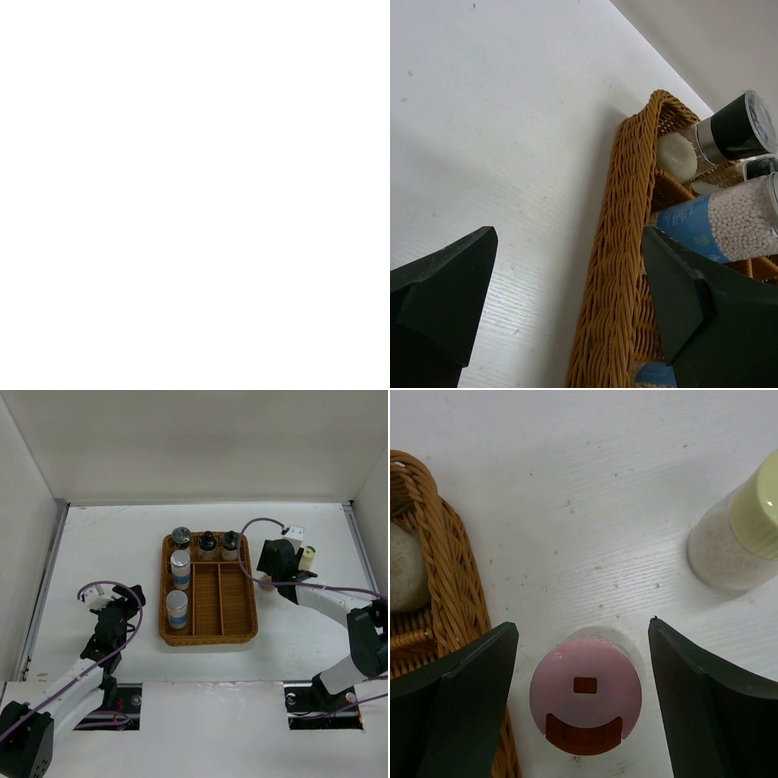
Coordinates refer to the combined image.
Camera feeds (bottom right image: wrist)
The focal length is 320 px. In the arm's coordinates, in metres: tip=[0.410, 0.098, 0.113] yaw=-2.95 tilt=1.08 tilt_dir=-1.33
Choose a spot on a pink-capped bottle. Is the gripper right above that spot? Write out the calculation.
Pink-capped bottle: at (585, 697)
Spot straight below the gripper: (598, 637)
Error right in the image ≈ 0.004 m
Error up in the image ≈ -0.029 m
Image right, in the arm's axes = (cos(yaw), sin(yaw)) = (cos(-2.95), sin(-2.95)) = (-0.982, -0.190)
Image up, in the arm's axes = (-sin(yaw), cos(yaw)) = (0.190, -0.982)
Move = error right · image right + error up · image up = 0.004 · (-0.982, -0.190) + (-0.029) · (0.190, -0.982) = (-0.009, 0.028) m
New position = tip + move = (0.410, 0.098) + (-0.009, 0.028) = (0.401, 0.126) m
Distance to move = √((-0.009)² + 0.028²) = 0.029 m
Lined up (within 0.02 m)? 0.029 ≥ 0.02, so no
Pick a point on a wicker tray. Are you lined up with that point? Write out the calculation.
Wicker tray: at (454, 576)
Spot straight below the gripper: (598, 637)
Error right in the image ≈ -0.086 m
Error up in the image ≈ 0.037 m
Image right, in the arm's axes = (cos(yaw), sin(yaw)) = (cos(-2.95), sin(-2.95)) = (-0.982, -0.190)
Image up, in the arm's axes = (-sin(yaw), cos(yaw)) = (0.190, -0.982)
Move = error right · image right + error up · image up = -0.086 · (-0.982, -0.190) + 0.037 · (0.190, -0.982) = (0.091, -0.020) m
New position = tip + move = (0.410, 0.098) + (0.091, -0.020) = (0.501, 0.078) m
Distance to move = √(0.091² + (-0.020)²) = 0.093 m
Lined up (within 0.02 m)? 0.093 ≥ 0.02, so no
